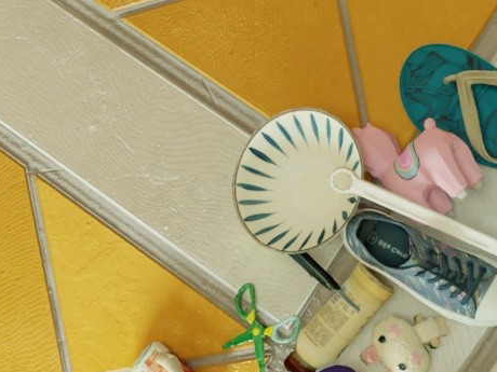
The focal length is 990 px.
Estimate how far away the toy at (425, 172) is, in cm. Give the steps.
Endpoints: (358, 128), (447, 214)
True span ≈ 14.7 cm
Apparent span = √((447 - 358)² + (214 - 128)²) = 124 px
Distance from the camera = focal length · true span / apparent span = 990 · 14.7 / 124 = 117.4 cm
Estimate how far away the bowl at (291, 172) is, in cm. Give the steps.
Endpoints: (298, 109), (298, 253)
True span ≈ 17.6 cm
Apparent span = 253 - 109 = 144 px
Distance from the camera = focal length · true span / apparent span = 990 · 17.6 / 144 = 121.0 cm
